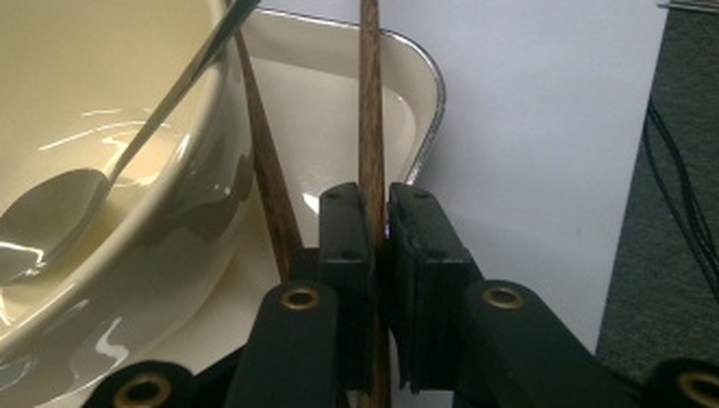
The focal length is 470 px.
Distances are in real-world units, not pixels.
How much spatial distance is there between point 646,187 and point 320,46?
0.858 metres

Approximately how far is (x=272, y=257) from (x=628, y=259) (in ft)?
2.660

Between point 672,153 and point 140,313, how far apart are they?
994 millimetres

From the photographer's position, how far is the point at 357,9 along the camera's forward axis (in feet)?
0.608

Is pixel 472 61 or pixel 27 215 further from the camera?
pixel 472 61

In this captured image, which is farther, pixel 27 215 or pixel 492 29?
pixel 492 29

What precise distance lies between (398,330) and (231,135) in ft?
0.158

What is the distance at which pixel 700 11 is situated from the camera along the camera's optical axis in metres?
1.002

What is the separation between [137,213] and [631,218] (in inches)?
35.62

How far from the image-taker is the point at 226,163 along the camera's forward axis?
0.090m

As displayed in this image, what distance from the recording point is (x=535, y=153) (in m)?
0.144

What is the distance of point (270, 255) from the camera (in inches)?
5.36

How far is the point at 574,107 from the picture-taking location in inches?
5.91

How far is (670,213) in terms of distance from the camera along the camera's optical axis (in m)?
0.821

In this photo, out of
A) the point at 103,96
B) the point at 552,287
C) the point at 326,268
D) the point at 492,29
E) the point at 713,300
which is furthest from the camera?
the point at 713,300

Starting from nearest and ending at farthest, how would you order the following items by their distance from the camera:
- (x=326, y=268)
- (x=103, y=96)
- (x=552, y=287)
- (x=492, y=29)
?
1. (x=326, y=268)
2. (x=552, y=287)
3. (x=103, y=96)
4. (x=492, y=29)

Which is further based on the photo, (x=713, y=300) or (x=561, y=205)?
(x=713, y=300)

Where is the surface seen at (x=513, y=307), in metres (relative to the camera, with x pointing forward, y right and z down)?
(0.069, 0.022, 0.015)

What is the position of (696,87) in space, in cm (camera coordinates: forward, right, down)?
(92.4, 64.0, -22.2)

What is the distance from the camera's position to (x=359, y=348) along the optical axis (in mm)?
76

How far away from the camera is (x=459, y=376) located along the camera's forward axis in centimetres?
7.5

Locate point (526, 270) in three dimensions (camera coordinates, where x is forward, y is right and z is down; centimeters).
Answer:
(12.8, 4.4, 1.8)

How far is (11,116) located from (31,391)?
0.100 metres
